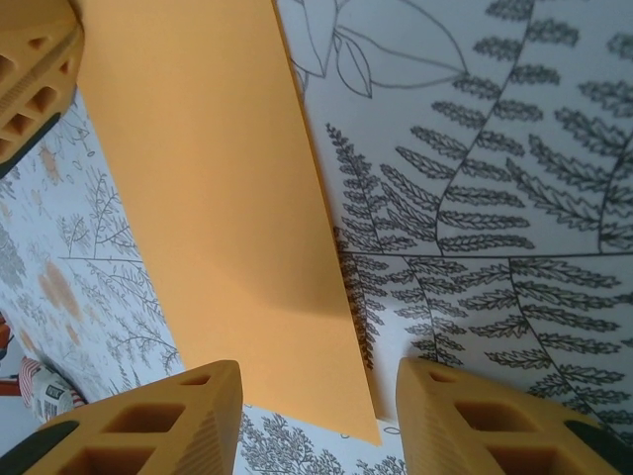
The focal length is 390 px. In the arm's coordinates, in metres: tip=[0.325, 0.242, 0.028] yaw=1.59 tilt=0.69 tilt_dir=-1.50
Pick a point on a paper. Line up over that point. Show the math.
Paper: at (185, 81)
Spot straight below the gripper: (351, 348)
Error right in the image ≈ -0.053 m
Error up in the image ≈ 0.062 m
Image right, in the arm's axes = (cos(yaw), sin(yaw)) = (cos(1.59), sin(1.59)) = (-0.019, 1.000)
Image up, in the arm's axes = (-sin(yaw), cos(yaw)) = (-1.000, -0.019)
Move = error right × image right + error up × image up = -0.053 × (-0.019, 1.000) + 0.062 × (-1.000, -0.019) = (-0.061, -0.054) m
New position = tip + move = (0.325, 0.242) + (-0.061, -0.054) = (0.264, 0.188) m
Length of the move = √((-0.061)² + (-0.054)²) = 0.081 m
Lined up before moving (within 0.02 m)? 0.081 ≥ 0.02, so no
